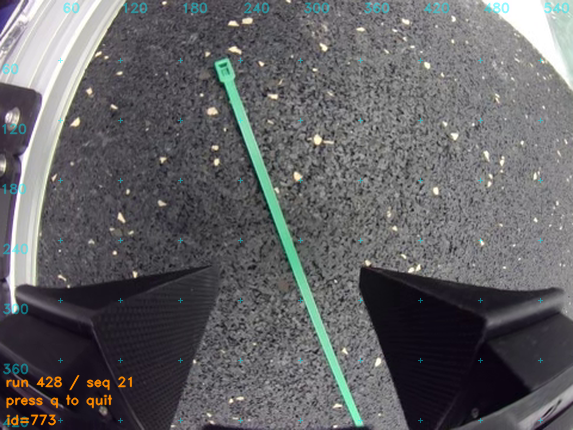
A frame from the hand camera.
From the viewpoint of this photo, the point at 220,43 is 13 cm away.
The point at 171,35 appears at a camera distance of 13 cm.
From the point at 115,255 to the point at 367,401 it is 18 cm.
